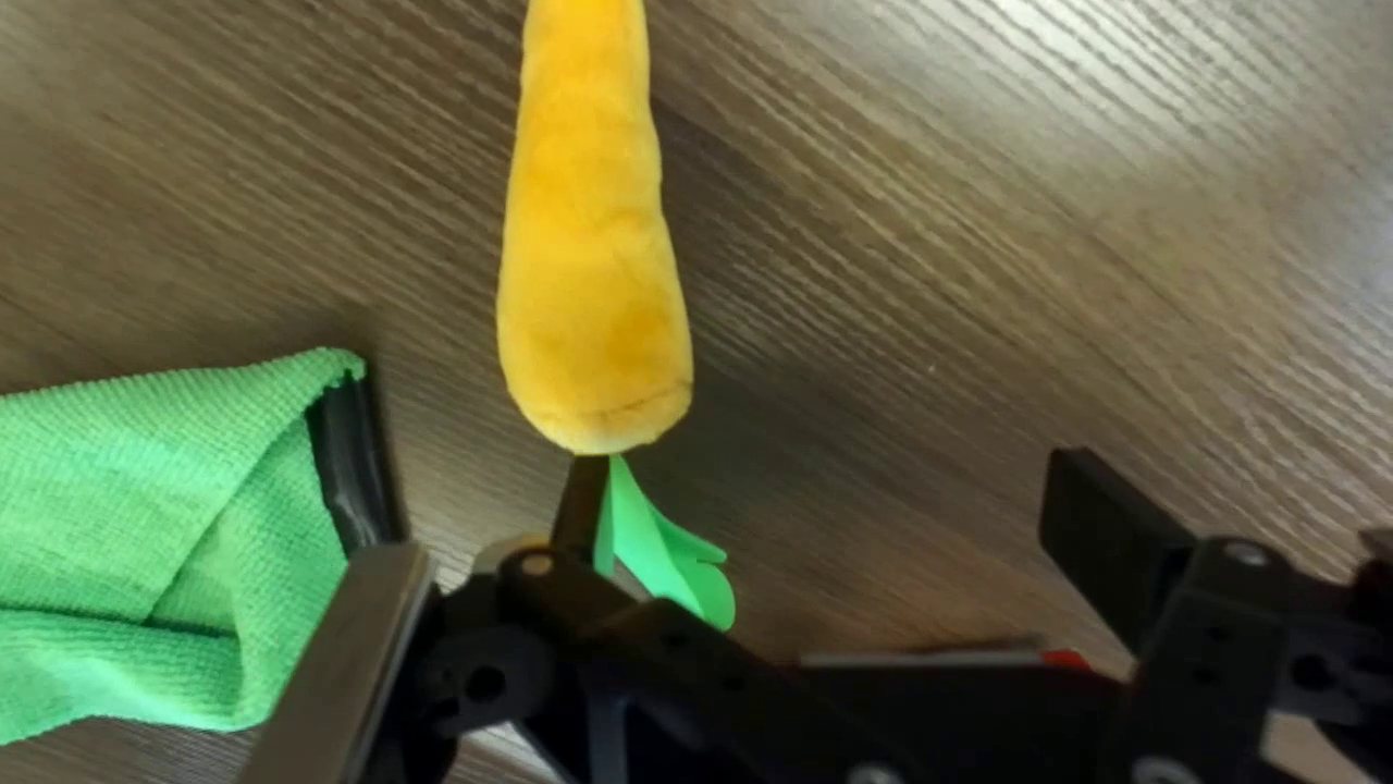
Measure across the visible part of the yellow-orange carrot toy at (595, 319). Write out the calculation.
Physical size ≈ 3.9 cm
Opposite edges: (496, 335), (686, 306)
Size in the image = sqrt((686 - 496)^2 + (335 - 306)^2) = 192 px
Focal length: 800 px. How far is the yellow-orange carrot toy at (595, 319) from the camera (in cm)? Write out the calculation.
Distance = focal length * physical size / size in the image = 800 * 3.9 / 192 = 16.2 cm
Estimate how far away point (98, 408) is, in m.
0.18
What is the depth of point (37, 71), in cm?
16.7
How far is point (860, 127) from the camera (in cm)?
17.9
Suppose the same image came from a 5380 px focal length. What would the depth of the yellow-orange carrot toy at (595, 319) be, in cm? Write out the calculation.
Distance = focal length * physical size / size in the image = 5380 * 3.9 / 192 = 109.3 cm
